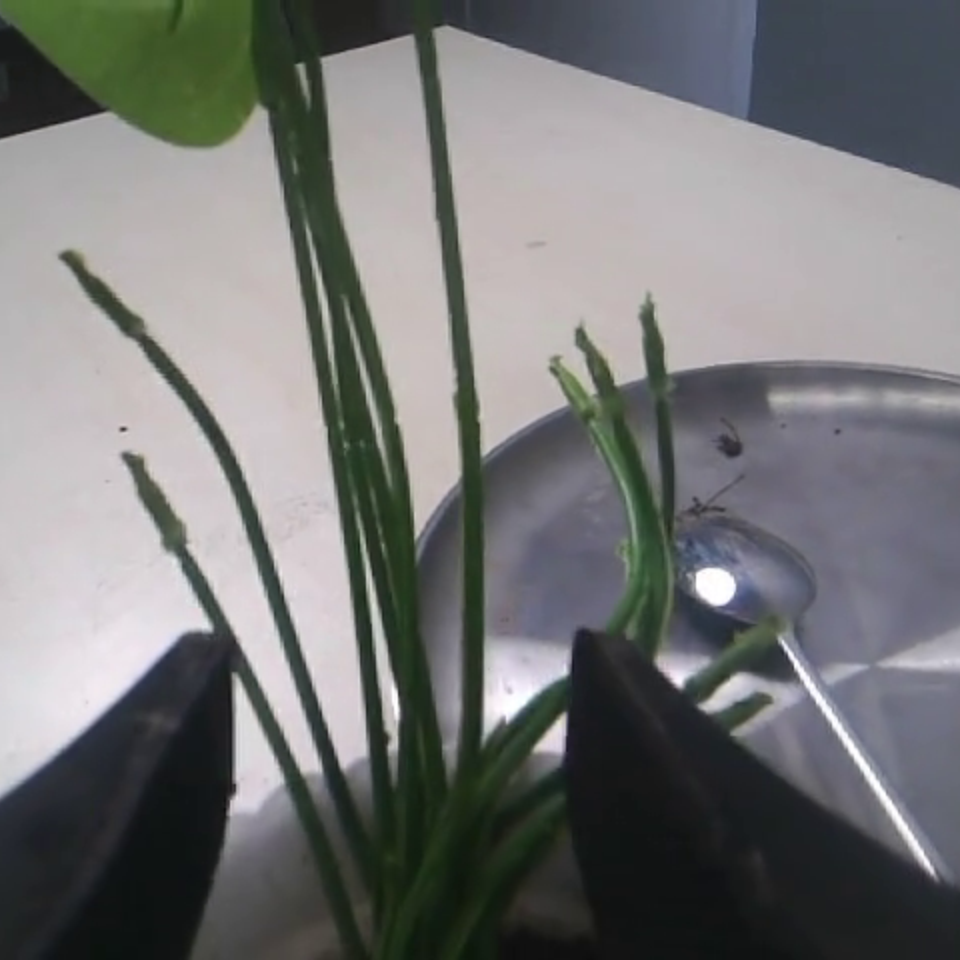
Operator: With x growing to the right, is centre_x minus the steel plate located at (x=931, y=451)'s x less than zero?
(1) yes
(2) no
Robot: 1
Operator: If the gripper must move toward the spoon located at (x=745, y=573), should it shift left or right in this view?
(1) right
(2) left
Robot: 1
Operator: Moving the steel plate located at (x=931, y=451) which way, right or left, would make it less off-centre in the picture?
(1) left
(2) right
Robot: 1
